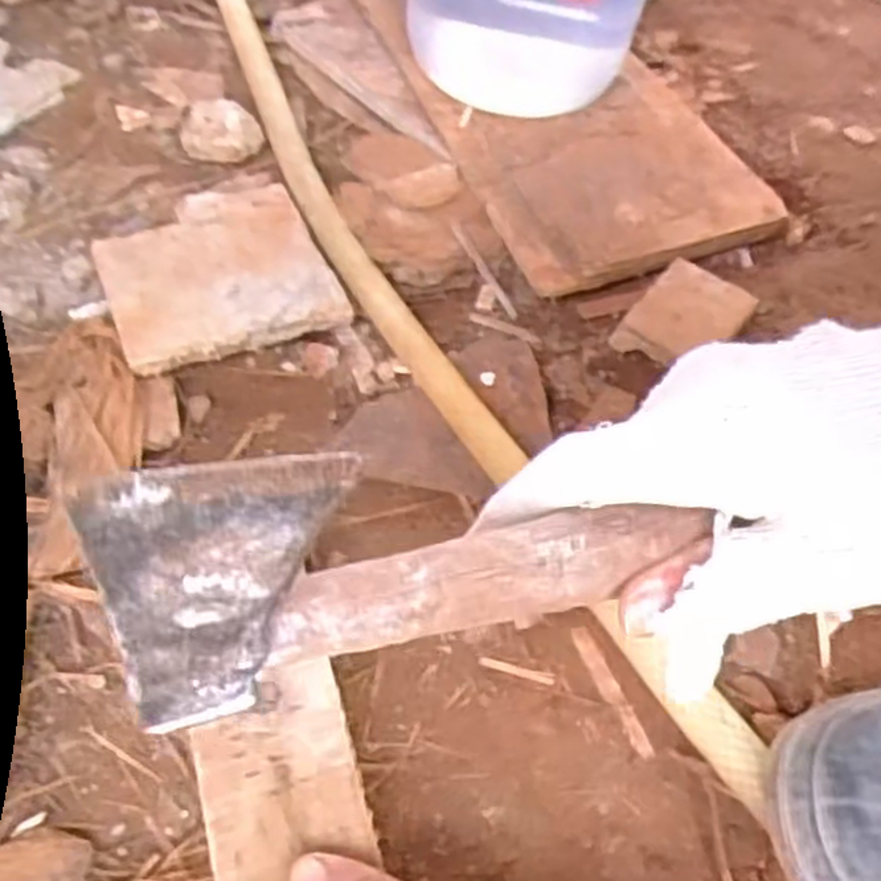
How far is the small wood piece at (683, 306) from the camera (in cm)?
49.9
